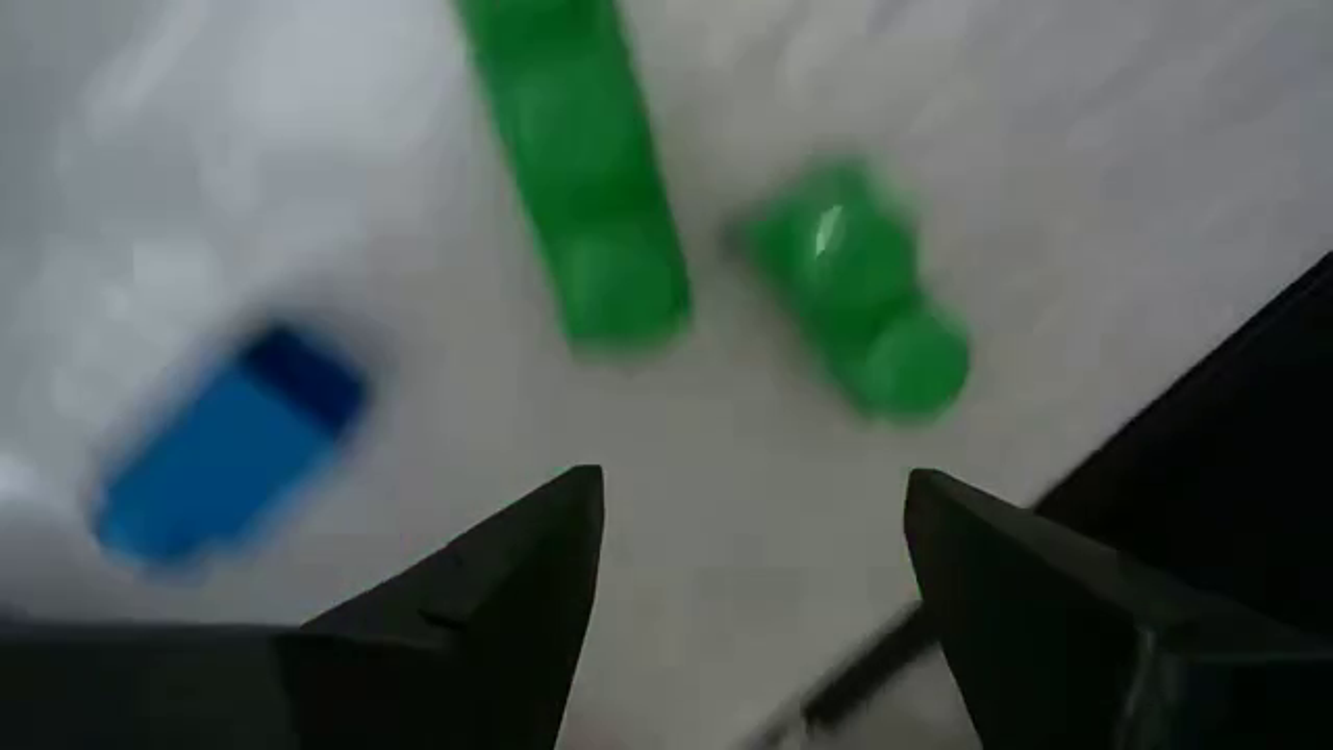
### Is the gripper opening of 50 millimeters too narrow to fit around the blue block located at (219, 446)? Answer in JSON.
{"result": false}

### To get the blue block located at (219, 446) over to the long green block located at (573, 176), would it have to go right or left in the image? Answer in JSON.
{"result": "right"}

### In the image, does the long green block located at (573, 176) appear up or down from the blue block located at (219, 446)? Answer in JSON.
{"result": "up"}

